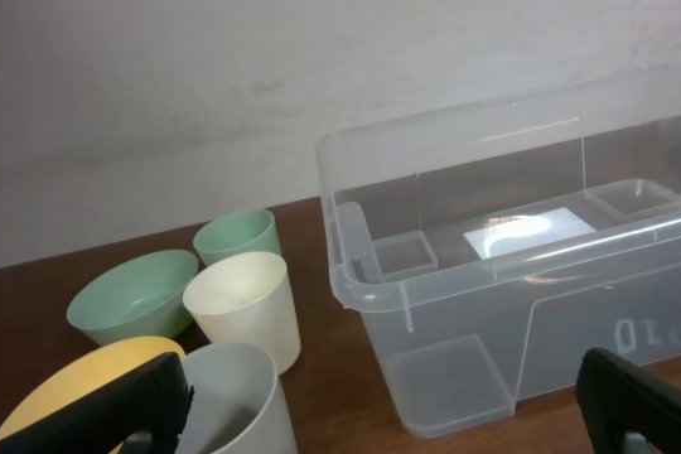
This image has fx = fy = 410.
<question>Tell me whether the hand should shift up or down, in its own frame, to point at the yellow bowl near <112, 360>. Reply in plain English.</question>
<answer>The gripper should go down.</answer>
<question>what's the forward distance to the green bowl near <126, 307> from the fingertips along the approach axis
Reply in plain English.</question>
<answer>28.0 cm forward.</answer>
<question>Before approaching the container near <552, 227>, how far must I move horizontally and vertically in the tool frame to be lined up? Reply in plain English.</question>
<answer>The sideways and vertical offset from the gripper's axis to the container near <552, 227> is 17.9 cm to the right and 12.2 cm down.</answer>
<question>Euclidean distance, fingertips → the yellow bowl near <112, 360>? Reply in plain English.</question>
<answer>31.3 cm, roughly.</answer>
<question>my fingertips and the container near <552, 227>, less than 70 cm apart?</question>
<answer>Yes</answer>
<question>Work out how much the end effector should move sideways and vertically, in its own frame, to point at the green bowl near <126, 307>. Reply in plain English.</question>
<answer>It's 27.8 cm to the left and 19.4 cm down.</answer>
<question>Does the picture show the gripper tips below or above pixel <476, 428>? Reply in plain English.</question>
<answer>The gripper tips appear above pixel <476, 428> in the picture.</answer>
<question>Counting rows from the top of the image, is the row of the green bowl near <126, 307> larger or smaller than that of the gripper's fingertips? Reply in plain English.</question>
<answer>The row number is smaller for the green bowl near <126, 307>.</answer>
